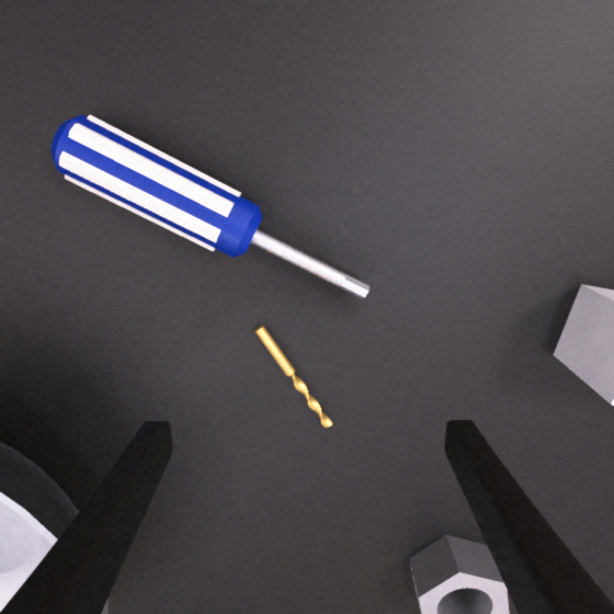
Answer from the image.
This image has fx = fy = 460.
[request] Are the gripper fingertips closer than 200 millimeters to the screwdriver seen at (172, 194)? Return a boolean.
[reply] True
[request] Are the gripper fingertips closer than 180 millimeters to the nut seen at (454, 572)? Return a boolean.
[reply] True
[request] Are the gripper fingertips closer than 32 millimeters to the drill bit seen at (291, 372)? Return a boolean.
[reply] False
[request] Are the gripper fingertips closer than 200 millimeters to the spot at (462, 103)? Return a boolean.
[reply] True
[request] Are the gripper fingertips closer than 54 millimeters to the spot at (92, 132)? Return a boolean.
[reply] False
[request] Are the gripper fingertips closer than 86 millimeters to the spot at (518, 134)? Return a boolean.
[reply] False
